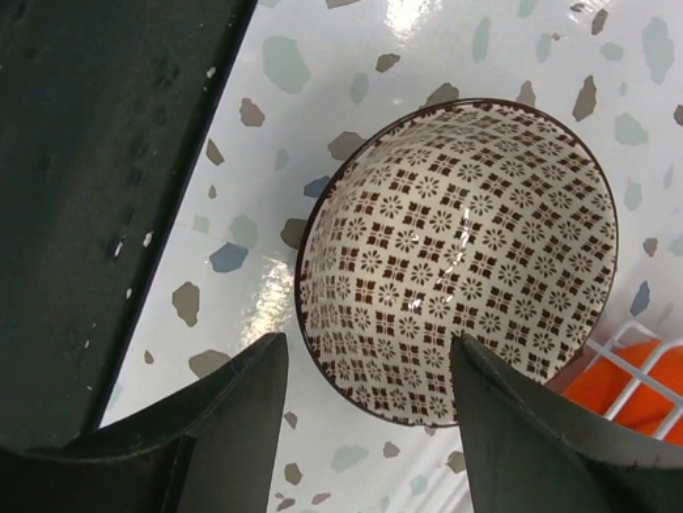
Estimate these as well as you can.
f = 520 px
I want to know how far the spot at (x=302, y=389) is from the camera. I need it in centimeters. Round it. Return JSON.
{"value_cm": 24}

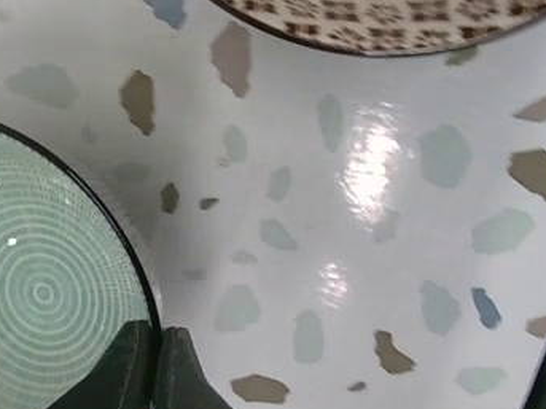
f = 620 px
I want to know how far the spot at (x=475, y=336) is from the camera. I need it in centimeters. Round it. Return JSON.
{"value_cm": 21}

